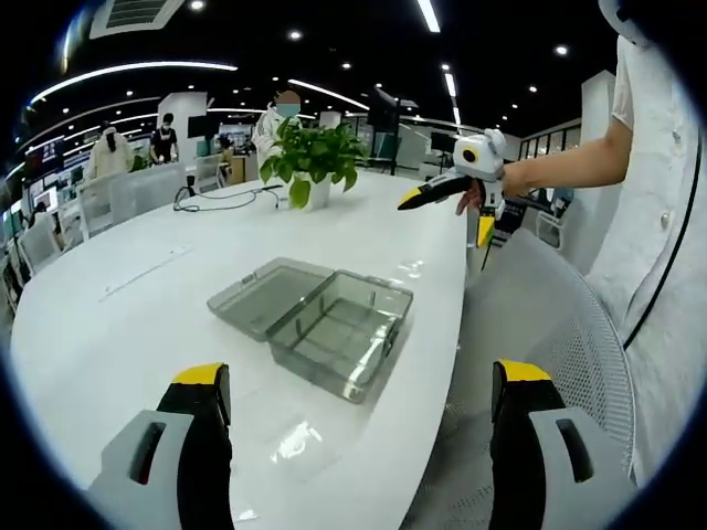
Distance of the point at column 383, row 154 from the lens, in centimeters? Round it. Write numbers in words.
One hundred ninety-seven centimetres
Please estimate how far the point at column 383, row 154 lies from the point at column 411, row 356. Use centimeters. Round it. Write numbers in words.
Two hundred six centimetres
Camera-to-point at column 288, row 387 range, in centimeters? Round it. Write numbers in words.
Twenty-one centimetres
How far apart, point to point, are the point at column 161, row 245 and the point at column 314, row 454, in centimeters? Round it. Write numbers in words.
Fifty-nine centimetres
